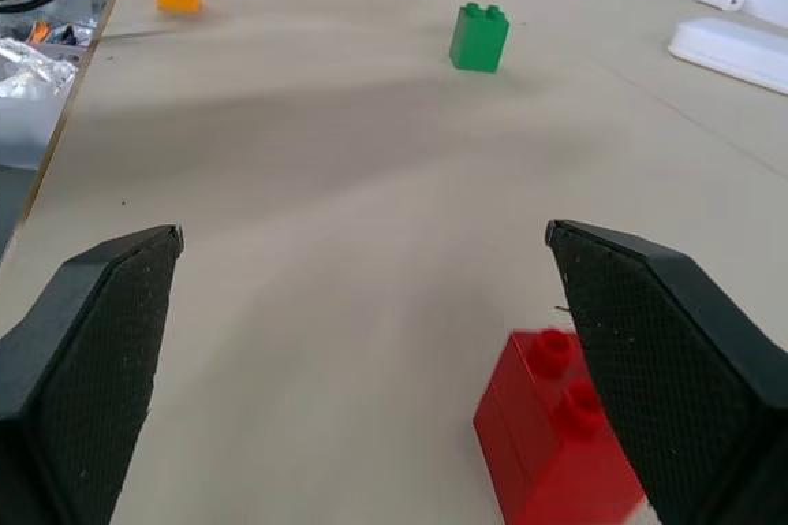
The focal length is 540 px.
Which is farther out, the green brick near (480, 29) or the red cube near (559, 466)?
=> The green brick, it's more distant.
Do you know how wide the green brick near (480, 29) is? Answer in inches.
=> About 1.5 inches, judging by the image.
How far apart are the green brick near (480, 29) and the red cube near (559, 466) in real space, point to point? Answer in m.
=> Looks like 0.332 meters.
